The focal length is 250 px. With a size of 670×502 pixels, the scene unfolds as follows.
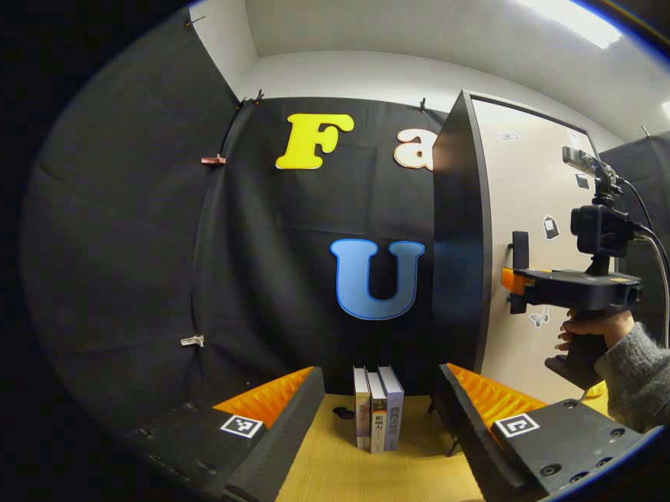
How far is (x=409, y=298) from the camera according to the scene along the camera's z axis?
792 mm

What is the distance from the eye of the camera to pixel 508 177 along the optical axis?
1.162ft

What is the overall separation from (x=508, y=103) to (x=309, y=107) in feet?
2.75

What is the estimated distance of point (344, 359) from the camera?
778mm

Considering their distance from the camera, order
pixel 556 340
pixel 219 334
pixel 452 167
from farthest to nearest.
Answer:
pixel 219 334
pixel 452 167
pixel 556 340

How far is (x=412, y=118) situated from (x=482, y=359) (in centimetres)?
109.2

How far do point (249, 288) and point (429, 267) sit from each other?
0.63m

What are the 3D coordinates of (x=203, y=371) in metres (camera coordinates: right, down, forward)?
(-0.522, 0.500, 0.721)

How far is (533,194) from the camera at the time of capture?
13.47 inches

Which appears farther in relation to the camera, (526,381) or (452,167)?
(452,167)

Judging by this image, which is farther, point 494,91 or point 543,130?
point 494,91

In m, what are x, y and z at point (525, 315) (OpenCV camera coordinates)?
(0.339, 0.136, 0.327)

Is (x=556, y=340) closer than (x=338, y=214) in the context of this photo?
Yes

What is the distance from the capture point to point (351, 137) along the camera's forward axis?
901 mm

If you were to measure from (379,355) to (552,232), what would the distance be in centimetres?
69.5

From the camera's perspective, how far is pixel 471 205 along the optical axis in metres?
0.41

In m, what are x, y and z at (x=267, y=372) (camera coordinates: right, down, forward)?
(-0.271, 0.506, 0.783)

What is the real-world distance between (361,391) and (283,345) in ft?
1.40

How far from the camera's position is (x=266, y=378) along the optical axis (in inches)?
30.65

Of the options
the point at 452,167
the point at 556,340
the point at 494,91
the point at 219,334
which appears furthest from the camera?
the point at 494,91

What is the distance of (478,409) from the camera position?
0.07 m

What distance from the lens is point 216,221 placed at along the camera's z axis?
80.9 centimetres

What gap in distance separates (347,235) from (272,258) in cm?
27.5
